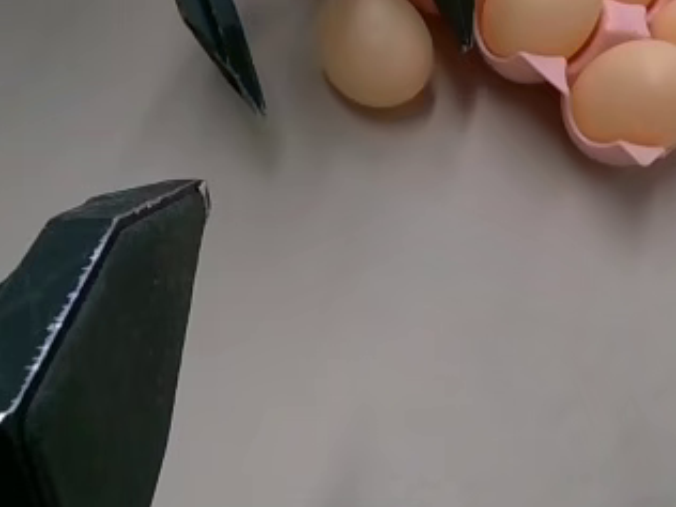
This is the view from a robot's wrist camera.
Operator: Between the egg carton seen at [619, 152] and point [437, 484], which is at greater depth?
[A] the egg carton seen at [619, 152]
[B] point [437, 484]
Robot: [A] the egg carton seen at [619, 152]
